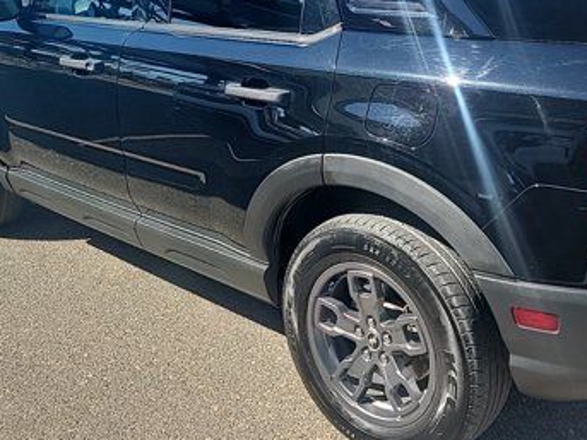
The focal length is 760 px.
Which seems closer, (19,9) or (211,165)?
(211,165)

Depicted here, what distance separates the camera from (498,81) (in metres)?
1.99

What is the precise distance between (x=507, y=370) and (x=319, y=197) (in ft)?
2.78

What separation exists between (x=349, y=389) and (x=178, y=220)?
100cm

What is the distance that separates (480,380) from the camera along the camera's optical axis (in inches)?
88.6

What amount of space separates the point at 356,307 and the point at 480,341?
492 millimetres

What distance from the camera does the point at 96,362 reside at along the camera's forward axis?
3.25m

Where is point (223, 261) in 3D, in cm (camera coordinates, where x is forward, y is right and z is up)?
(297, -27, -15)

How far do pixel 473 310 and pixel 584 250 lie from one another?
390 millimetres

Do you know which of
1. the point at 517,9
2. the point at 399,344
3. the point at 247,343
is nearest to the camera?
the point at 517,9

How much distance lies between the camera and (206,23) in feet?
9.29

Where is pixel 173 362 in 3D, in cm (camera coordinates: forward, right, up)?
(321, -48, -57)

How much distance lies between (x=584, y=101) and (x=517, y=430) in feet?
4.38

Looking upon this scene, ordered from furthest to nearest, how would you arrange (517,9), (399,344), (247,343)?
(247,343) → (399,344) → (517,9)

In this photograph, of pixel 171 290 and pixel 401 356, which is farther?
pixel 171 290

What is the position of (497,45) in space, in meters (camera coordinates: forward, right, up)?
(2.04, 0.57, 0.49)

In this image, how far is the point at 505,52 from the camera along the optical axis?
6.62 ft

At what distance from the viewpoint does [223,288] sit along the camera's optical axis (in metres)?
3.83

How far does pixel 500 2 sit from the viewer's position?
6.73 feet

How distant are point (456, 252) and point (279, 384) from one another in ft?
3.62

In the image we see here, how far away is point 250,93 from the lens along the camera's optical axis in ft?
8.45

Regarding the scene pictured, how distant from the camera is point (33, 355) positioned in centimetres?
332
